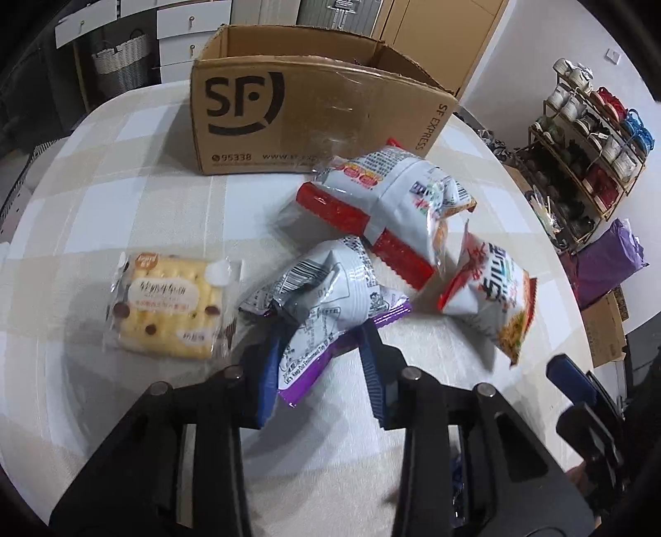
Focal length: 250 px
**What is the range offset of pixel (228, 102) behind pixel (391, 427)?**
75 mm

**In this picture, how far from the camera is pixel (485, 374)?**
157 mm

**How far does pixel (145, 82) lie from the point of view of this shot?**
888 mm

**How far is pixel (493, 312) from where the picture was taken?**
143 mm

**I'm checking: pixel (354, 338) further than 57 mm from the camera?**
yes

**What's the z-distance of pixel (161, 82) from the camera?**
888 mm

